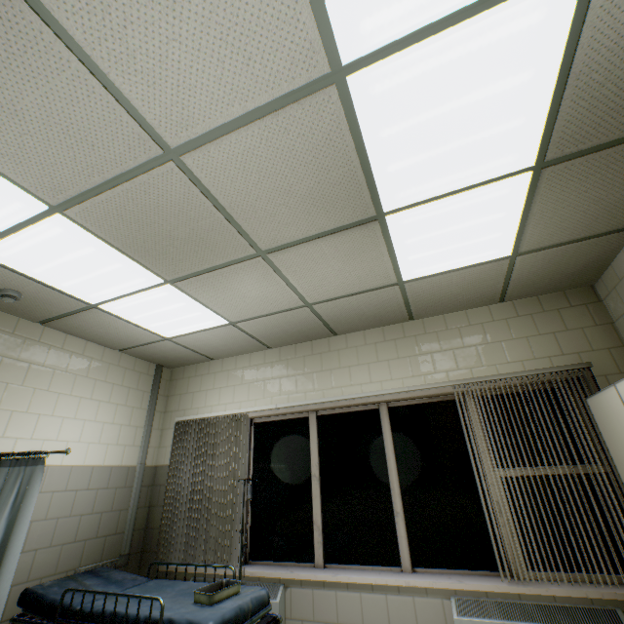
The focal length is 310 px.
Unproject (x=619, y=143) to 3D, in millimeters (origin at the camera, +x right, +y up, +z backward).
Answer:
(1840, 1006, -1866)

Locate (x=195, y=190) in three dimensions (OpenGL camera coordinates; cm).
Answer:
(-75, 78, -201)

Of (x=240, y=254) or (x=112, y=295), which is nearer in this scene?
(x=240, y=254)

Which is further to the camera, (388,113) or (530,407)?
(530,407)

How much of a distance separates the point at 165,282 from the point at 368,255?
1894mm

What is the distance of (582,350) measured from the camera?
10.3 feet

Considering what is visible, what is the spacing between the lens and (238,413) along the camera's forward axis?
430cm

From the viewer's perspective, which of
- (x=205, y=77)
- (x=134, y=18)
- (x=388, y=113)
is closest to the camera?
(x=134, y=18)

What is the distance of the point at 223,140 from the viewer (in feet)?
5.65

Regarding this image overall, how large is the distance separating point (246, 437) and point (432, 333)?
272 centimetres

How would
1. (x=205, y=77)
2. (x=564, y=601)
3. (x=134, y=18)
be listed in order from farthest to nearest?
1. (x=564, y=601)
2. (x=205, y=77)
3. (x=134, y=18)

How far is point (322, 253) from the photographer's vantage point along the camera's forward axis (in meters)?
2.64

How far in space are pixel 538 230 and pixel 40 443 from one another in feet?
17.1

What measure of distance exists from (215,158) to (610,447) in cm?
366

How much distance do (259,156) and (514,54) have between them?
1.32m

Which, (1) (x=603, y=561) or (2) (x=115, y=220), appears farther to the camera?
(1) (x=603, y=561)

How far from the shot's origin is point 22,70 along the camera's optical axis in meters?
1.39

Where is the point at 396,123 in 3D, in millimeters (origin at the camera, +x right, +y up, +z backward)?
(455, 1017, -1682)

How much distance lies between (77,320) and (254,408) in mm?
2313

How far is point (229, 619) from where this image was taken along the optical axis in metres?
2.10

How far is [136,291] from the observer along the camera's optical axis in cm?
305

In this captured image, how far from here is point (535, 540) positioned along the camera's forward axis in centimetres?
280

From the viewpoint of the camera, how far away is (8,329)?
10.7ft
